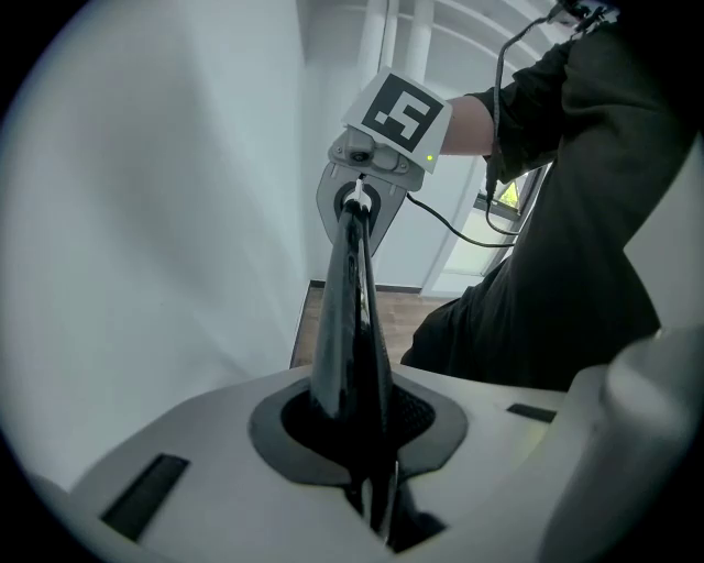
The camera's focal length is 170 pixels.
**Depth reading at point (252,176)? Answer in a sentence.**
The depth at point (252,176) is 392 millimetres.

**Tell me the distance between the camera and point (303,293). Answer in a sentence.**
Point (303,293) sits 1221 millimetres from the camera.

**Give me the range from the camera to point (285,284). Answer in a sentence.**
Measured from the camera, point (285,284) is 808 millimetres away.

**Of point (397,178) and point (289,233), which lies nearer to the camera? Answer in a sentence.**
Comparing point (397,178) with point (289,233), the nearer to the camera is point (397,178).

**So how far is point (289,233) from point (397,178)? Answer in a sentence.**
Taking depth into account, point (289,233) and point (397,178) are 760 millimetres apart.

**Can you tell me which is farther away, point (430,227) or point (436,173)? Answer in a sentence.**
Comparing point (436,173) and point (430,227), the more distant object is point (430,227).

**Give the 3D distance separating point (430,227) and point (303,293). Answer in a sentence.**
The distance separating point (430,227) and point (303,293) is roughly 1057 millimetres.

